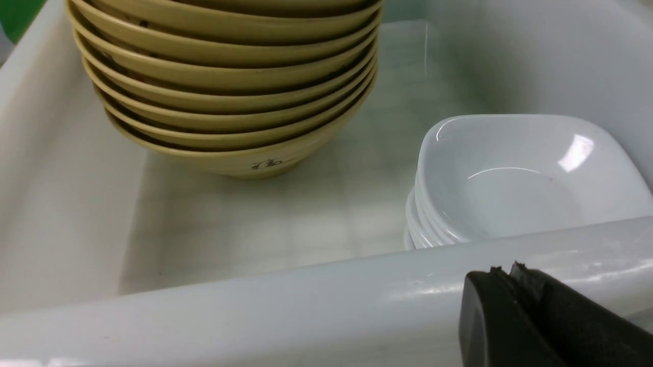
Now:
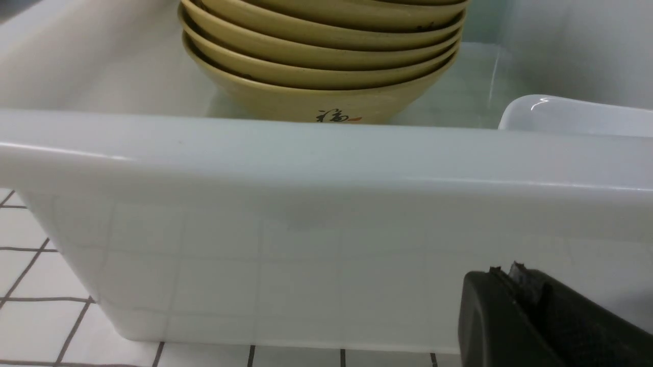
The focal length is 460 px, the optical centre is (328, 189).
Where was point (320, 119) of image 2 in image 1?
[255, 167]
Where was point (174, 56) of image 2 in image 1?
[101, 128]
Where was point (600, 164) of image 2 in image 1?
hidden
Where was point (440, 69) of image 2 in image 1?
[360, 99]
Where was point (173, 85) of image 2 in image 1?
[107, 156]
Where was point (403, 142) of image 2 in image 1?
[302, 293]
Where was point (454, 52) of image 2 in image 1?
[371, 77]
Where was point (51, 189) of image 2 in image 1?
out of view
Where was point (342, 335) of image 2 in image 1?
out of view
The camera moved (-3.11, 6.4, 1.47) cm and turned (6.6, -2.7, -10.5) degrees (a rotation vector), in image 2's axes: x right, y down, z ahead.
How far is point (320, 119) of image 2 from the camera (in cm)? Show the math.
Same point in image 1: (255, 167)
Lens distortion: small
With the camera's turn undone = (255, 167) rotated by (-6.6, 2.7, 10.5) degrees = (277, 209)
Disparity in y = 209 - 119 = 90 px
Pixels from centre = 209 - 189 = 20 px
Depth = (focal length * move down - pixels from centre * move ahead) / disparity = (460 * 6.4 - 20 * 1.47) / 90 = (2944 - 29.4) / 90 = 2914.6 / 90 = 32.4 cm
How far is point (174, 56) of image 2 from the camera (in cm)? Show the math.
Same point in image 1: (101, 128)
Lens distortion: small
With the camera's turn undone = (101, 128) rotated by (-6.6, 2.7, 10.5) degrees = (140, 145)
Disparity in y = 145 - 56 = 89 px
Pixels from centre = 145 - 189 = -44 px
Depth = (focal length * move down - pixels from centre * move ahead) / disparity = (460 * 6.4 - (-44) * 1.47) / 89 = (2944 - (-64.68)) / 89 = 3008.68 / 89 = 33.8 cm
